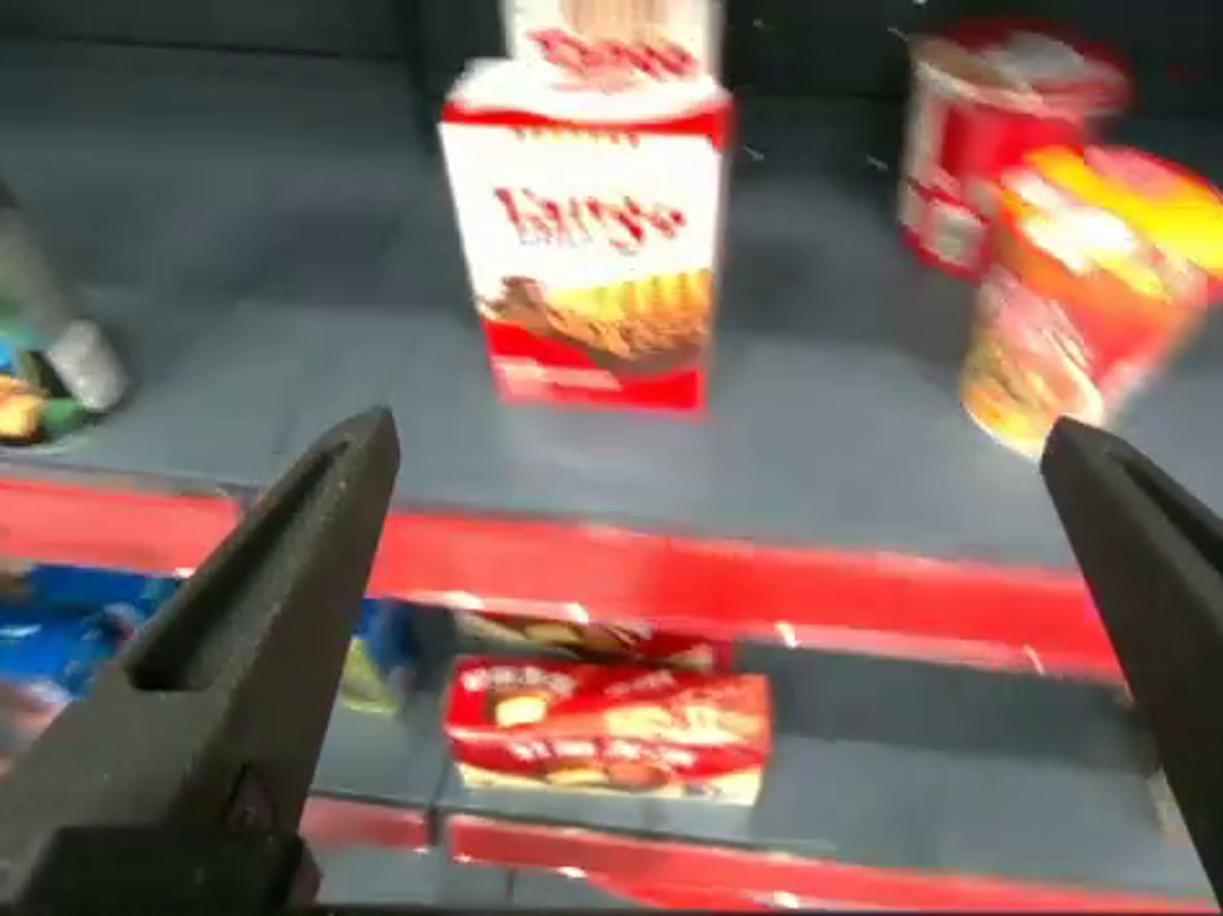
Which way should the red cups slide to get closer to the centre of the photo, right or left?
Left
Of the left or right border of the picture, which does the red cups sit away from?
Left
